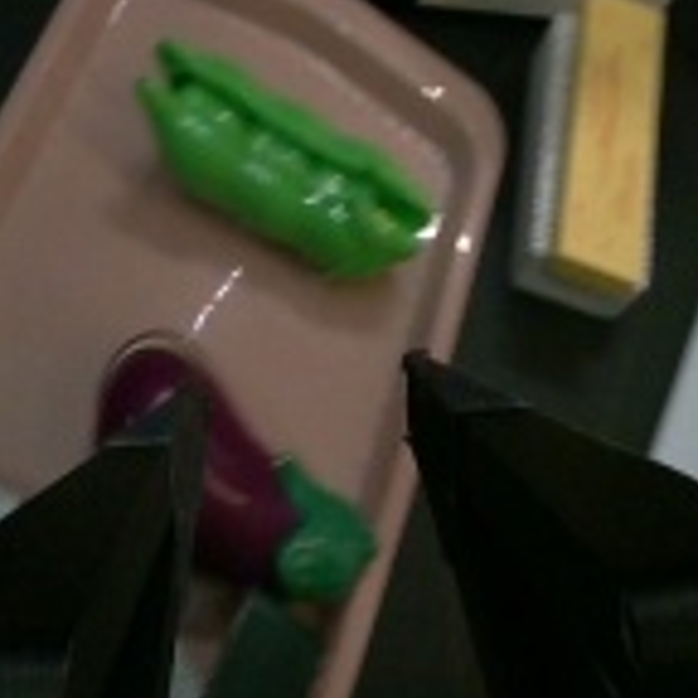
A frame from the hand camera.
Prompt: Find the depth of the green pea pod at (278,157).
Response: 0.31m

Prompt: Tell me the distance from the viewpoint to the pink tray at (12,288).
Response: 0.32m

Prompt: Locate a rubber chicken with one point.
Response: rubber chicken not found

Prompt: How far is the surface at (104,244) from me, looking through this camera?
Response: 0.33m

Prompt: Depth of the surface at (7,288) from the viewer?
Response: 0.32m

